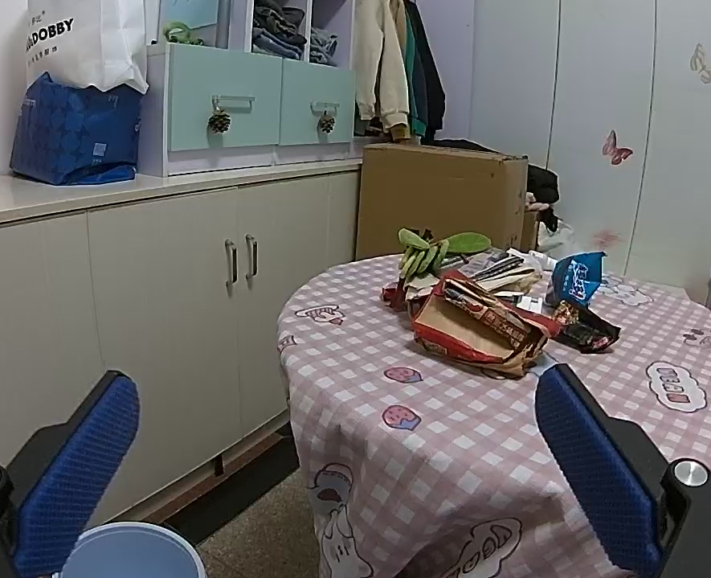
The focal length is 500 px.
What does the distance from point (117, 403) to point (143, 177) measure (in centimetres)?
101.8

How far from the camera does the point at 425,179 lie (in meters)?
1.352

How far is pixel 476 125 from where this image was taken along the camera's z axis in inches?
74.68

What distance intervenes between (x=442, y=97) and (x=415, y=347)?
1.489 meters

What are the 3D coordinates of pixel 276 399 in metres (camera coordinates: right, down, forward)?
(-0.220, 0.315, 1.375)

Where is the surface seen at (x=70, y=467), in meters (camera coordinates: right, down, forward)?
(-0.051, 0.034, 0.076)

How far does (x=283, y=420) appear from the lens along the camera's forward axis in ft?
4.764

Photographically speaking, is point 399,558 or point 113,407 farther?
point 399,558

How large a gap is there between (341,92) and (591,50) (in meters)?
1.019

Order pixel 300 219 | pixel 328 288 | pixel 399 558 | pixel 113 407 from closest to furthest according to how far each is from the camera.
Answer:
pixel 113 407, pixel 399 558, pixel 328 288, pixel 300 219

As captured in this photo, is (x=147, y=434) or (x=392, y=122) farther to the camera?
(x=392, y=122)

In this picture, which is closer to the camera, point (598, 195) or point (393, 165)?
point (393, 165)

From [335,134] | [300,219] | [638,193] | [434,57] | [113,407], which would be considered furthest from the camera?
[434,57]

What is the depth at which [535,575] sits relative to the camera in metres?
0.275

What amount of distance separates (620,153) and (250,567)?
1.813 meters

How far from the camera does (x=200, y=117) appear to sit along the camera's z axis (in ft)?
3.366

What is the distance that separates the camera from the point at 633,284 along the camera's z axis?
67.3 cm

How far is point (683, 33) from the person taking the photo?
138.4 centimetres

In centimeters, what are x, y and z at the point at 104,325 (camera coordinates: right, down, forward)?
(-45.5, 7.6, 82.3)

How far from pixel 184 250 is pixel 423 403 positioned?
0.727 meters

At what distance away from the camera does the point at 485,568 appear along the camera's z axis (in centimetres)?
28.9

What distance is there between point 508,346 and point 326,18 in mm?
1427

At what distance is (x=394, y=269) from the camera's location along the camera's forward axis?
0.687 meters
